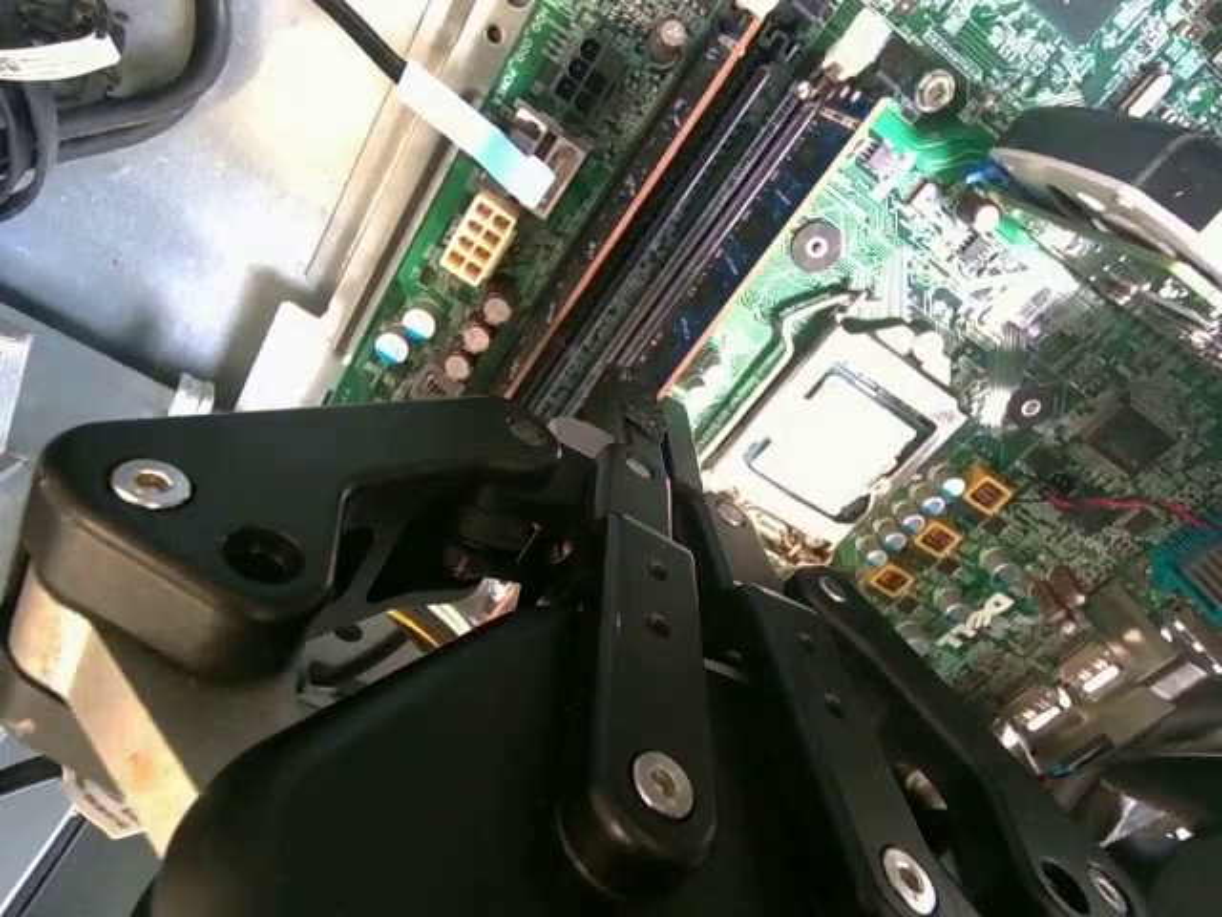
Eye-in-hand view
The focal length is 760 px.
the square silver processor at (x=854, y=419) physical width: 5.5cm.
